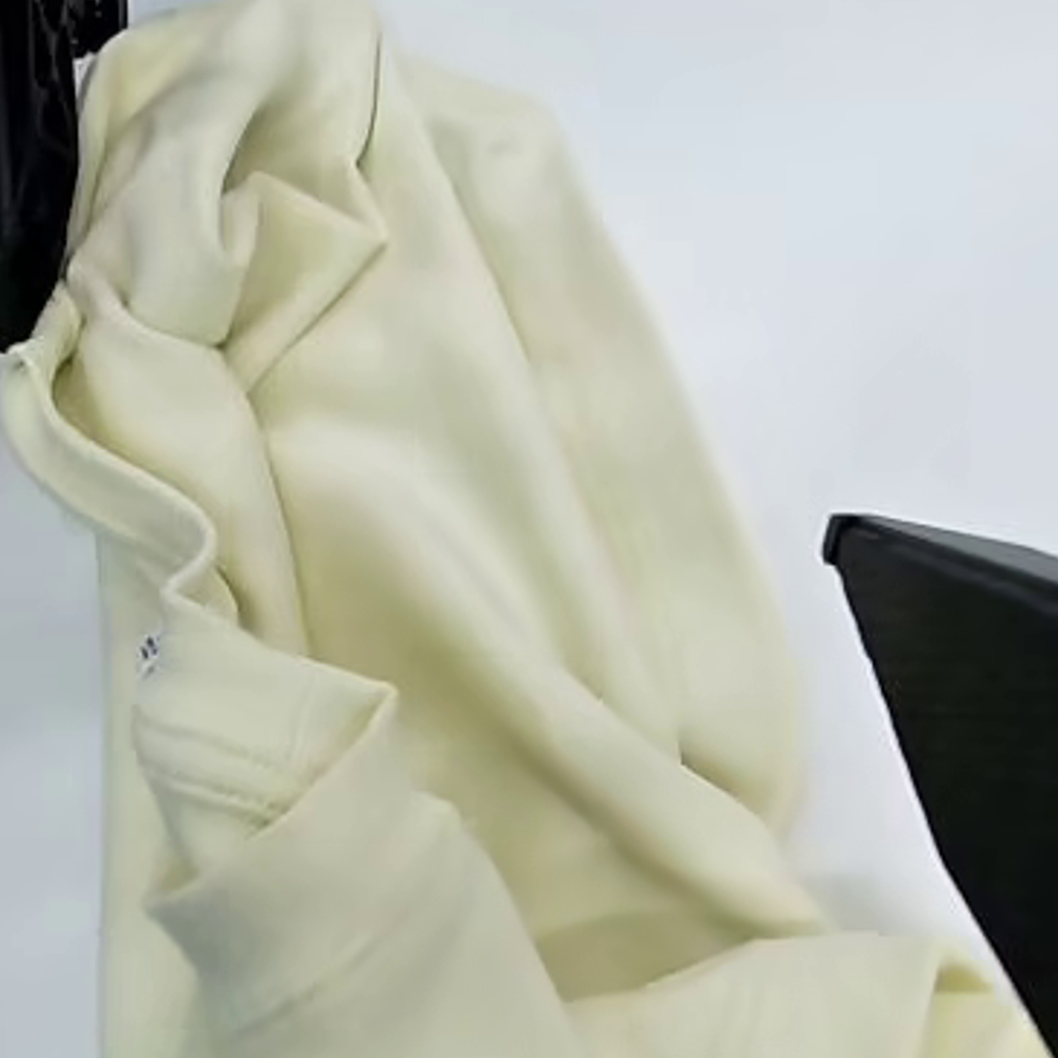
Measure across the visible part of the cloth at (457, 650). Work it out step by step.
True size ≈ 13.3 cm
Opposite edges: (108, 837), (727, 507)
Size in pixels = √((727 - 108)² + (837 - 507)²) = 701 px
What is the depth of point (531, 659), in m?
0.145
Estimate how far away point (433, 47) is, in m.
0.235
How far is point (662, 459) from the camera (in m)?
0.164
